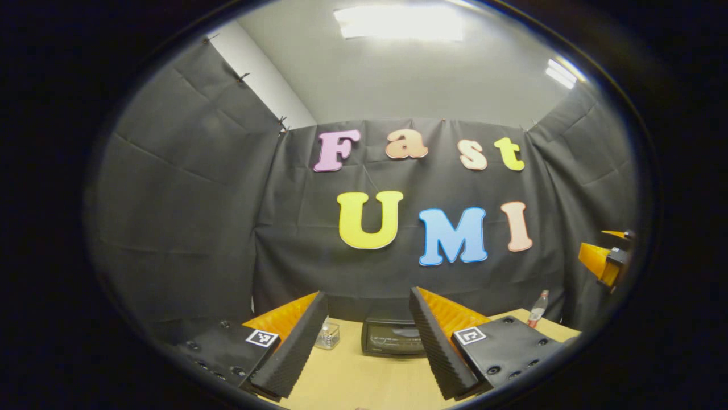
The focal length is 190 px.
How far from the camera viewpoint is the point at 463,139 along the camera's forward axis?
1.05m

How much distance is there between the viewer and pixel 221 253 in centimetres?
70.4

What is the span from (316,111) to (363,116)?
782 millimetres

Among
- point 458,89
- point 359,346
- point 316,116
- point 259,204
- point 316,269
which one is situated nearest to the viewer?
point 359,346

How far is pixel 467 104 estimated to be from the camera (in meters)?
1.86

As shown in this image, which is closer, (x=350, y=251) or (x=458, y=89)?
(x=350, y=251)

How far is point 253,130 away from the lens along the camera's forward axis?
0.98 meters

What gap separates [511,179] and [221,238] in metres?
1.75

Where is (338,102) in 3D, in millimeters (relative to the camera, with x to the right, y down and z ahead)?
(-392, -1850, 2331)

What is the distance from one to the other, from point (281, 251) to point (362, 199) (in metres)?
0.58

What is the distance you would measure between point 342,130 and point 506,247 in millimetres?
1397

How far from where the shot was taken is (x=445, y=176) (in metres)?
0.98

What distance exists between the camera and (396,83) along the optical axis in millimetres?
1867

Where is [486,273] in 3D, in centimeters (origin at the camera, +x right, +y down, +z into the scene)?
(63.6, 37.5, 73.0)

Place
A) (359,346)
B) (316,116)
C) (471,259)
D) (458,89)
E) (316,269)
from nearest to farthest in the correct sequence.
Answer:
(359,346)
(471,259)
(316,269)
(458,89)
(316,116)

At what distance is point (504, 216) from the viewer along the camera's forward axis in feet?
2.68

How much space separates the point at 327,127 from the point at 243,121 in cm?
66.5

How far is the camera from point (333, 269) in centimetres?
89.0

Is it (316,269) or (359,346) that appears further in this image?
(316,269)

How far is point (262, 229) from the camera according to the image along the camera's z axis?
985 millimetres

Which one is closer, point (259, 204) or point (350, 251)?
point (350, 251)

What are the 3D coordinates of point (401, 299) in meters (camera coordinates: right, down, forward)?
(0.189, 0.508, 0.784)

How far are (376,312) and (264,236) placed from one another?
0.80 metres
